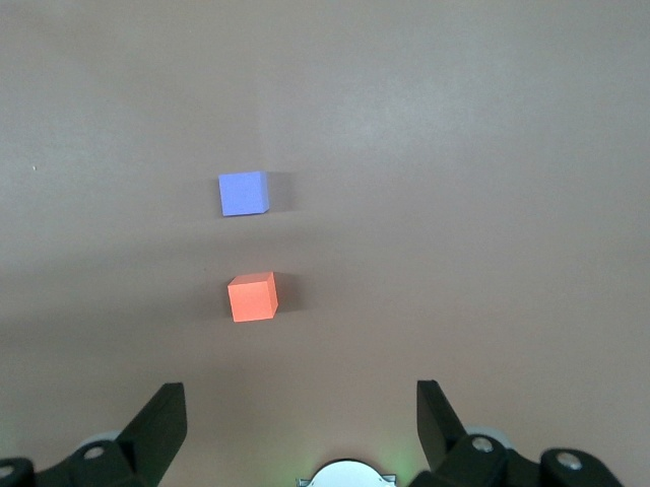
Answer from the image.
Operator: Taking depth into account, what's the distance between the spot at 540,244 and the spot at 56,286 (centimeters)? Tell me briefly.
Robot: Looks like 81.9 cm.
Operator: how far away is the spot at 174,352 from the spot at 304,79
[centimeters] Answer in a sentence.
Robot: My estimate is 50.9 cm.
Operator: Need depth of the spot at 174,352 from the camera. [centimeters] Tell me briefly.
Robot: About 68.9 cm from the camera.
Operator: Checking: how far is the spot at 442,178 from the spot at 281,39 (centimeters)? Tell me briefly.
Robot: roughly 32.5 cm
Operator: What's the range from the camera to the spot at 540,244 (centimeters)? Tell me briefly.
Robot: About 64.2 cm.
